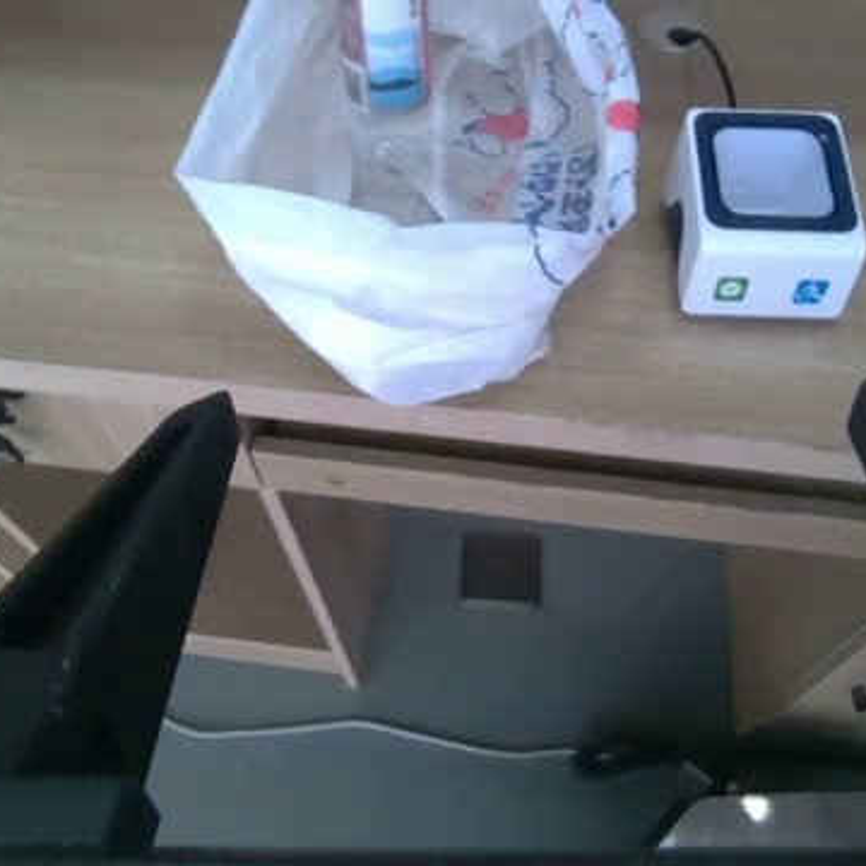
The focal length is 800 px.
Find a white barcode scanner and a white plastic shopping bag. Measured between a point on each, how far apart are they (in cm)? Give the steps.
White barcode scanner: at (770, 215), depth ≈ 43.6 cm
White plastic shopping bag: at (422, 265), depth ≈ 39.7 cm
Gap in the image plane ≈ 19.3 cm
Depth gap = 43.6 − 39.7 = 3.9 cm
Total distance = √(gap in the image plane² + depth gap²) = √(19.3² + 3.9²) = 19.7 cm
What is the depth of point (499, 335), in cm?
42.0
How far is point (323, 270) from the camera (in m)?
0.40
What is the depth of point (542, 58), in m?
0.57
